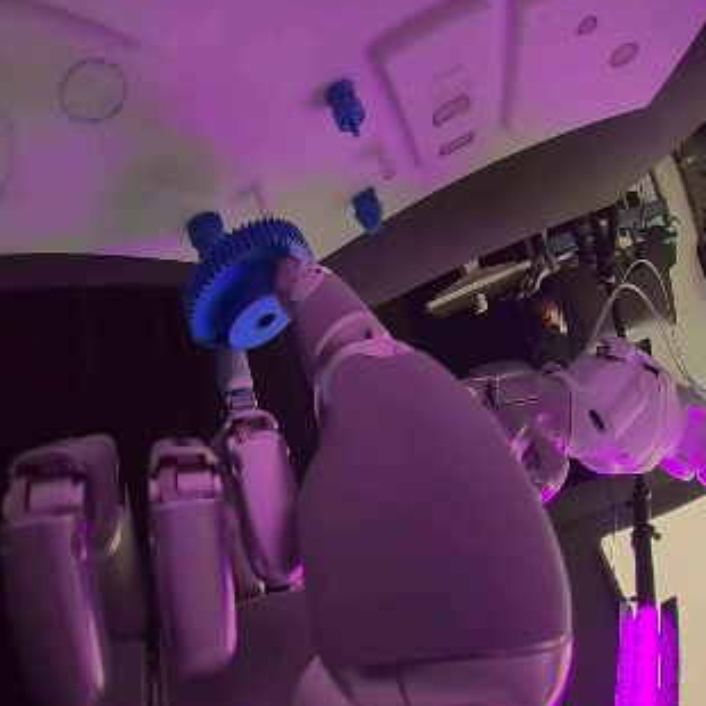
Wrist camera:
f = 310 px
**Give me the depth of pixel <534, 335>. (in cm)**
191 cm

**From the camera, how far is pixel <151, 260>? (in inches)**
7 in

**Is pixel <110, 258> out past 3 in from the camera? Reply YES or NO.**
YES

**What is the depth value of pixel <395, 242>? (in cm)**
37 cm

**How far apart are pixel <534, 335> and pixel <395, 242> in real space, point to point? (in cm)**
194 cm

